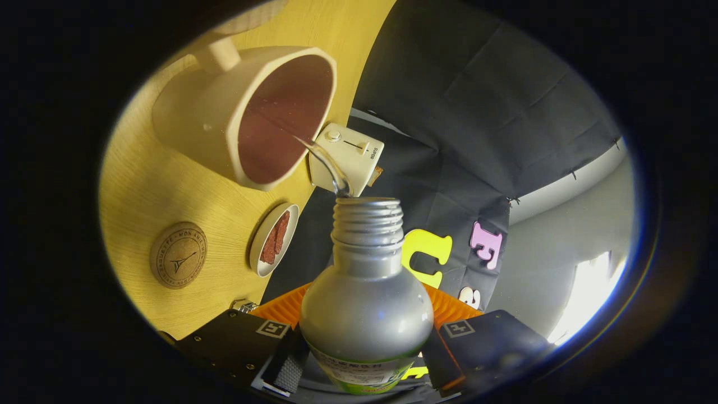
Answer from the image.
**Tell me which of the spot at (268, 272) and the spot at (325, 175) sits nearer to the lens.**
the spot at (268, 272)

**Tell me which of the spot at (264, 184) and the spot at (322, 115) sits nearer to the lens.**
the spot at (264, 184)

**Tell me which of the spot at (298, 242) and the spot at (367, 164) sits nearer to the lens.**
the spot at (367, 164)

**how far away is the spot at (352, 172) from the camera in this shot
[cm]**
42.0 cm

